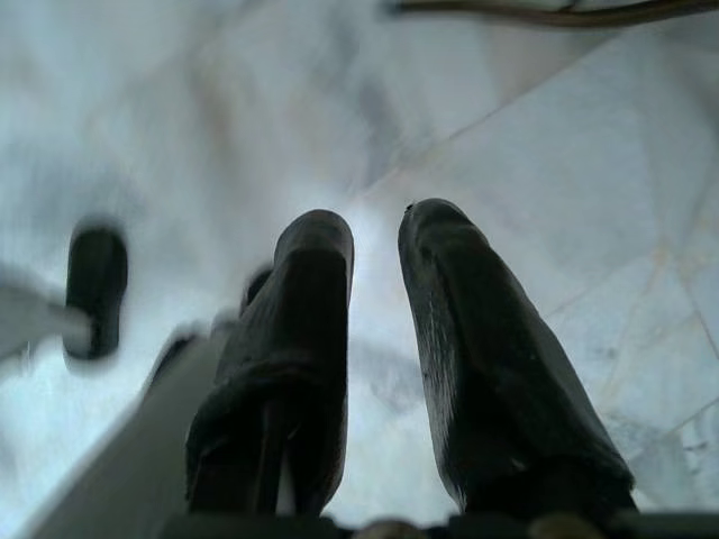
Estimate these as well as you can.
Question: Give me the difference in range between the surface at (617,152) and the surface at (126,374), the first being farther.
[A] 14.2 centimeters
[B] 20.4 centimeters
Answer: [A]

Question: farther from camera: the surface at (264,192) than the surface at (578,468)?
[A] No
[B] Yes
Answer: [B]

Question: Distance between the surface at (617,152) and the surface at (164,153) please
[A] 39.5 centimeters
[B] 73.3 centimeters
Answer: [B]

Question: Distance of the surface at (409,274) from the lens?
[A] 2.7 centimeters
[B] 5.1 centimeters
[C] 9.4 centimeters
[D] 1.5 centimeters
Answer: [C]

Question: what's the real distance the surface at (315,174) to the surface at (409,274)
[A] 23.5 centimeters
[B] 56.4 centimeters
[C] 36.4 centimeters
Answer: [B]

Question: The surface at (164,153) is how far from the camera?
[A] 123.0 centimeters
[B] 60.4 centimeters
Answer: [B]

